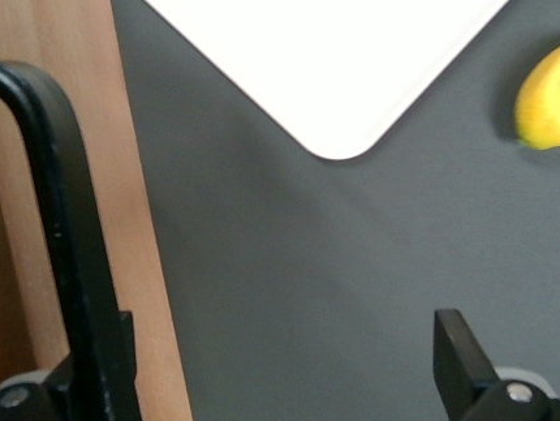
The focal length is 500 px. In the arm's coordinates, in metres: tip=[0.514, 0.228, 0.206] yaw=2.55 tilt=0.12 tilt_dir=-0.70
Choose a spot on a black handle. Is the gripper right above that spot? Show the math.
Black handle: at (60, 223)
Going straight down, the gripper lands at: (337, 182)
Error right in the picture ≈ -0.037 m
Error up in the picture ≈ 0.043 m (as if seen from straight overhead; perspective puts the point's pixel below the landing spot)
Picture right, in the arm's axes = (cos(yaw), sin(yaw)) = (cos(2.55), sin(2.55)) = (-0.830, 0.558)
Picture up, in the arm's axes = (-sin(yaw), cos(yaw)) = (-0.558, -0.830)
Move = error right × picture right + error up × picture up = -0.037 × (-0.830, 0.558) + 0.043 × (-0.558, -0.830) = (0.007, -0.056) m
Goal = tip + move = (0.514, 0.228) + (0.007, -0.056) = (0.521, 0.172) m
Length of the move = √(0.007² + (-0.056)²) = 0.056 m
Lined up (within 0.02 m)? 0.056 ≥ 0.02, so no
